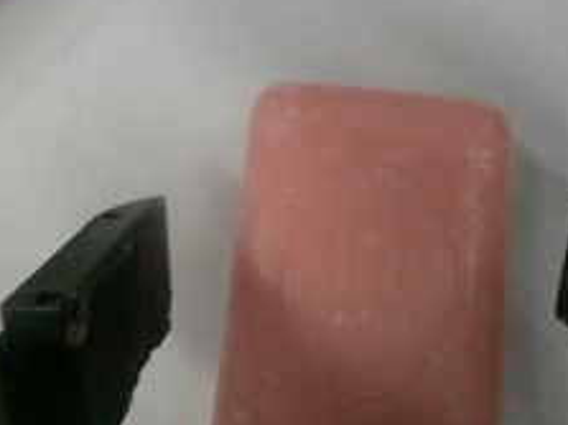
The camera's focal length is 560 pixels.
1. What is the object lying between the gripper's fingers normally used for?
Washing hands or body
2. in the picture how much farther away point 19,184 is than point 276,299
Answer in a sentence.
The gap is 3.6 centimeters.
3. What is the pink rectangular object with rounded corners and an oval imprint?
A bar of soap
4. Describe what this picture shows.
A pink bar of soap with a faint oval imprint lies on a whitish surface, with dark gripper fingers at the left and right edges.
